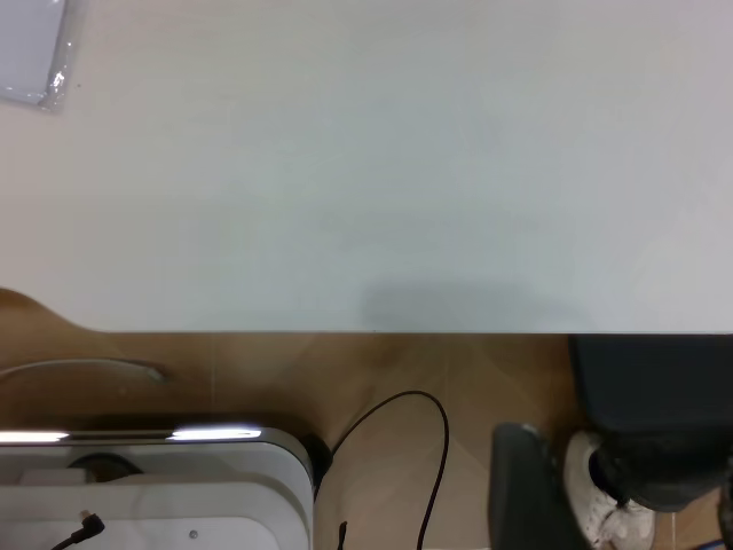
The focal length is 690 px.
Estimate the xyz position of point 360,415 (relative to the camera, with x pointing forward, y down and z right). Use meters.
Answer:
(1.231, 0.238, 0.000)

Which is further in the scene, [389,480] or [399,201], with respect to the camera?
[389,480]

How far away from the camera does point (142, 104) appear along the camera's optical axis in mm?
401

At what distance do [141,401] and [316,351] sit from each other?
12.16 inches

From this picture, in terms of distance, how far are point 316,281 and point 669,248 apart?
212mm

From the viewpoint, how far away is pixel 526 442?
0.372 feet

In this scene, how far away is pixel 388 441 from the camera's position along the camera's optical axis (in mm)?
1247

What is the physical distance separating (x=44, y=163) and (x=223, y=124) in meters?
0.10

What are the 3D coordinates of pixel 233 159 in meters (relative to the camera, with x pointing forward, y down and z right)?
(0.405, -0.070, -0.074)

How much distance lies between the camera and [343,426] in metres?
1.23

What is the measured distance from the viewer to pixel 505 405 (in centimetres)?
125.7

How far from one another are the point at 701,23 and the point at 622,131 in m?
0.08

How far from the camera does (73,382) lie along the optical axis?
3.885 feet

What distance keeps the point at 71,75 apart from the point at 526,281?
0.29m

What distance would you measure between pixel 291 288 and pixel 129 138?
0.12 meters

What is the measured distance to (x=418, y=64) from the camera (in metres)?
0.41

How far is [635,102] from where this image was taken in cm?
41.9

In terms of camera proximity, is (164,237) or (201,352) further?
(201,352)

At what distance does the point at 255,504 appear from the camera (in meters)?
0.74

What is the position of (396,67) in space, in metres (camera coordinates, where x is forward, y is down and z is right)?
(0.409, -0.125, 0.021)
